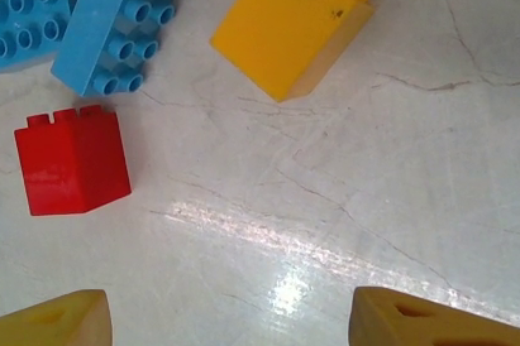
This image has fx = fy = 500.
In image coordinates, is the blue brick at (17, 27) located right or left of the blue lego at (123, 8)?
Left
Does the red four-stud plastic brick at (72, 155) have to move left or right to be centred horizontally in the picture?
Right
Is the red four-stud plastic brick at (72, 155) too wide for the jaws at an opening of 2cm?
Yes
